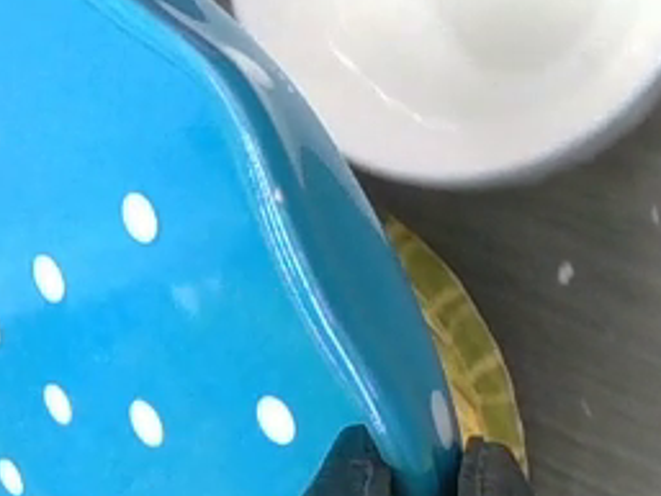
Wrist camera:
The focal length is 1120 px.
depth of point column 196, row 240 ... 6.5 in
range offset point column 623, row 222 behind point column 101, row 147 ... 4.8 in
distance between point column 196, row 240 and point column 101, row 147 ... 0.9 in
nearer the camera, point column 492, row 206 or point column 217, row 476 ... point column 217, row 476
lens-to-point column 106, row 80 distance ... 6.6 in
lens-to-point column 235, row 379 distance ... 6.7 in
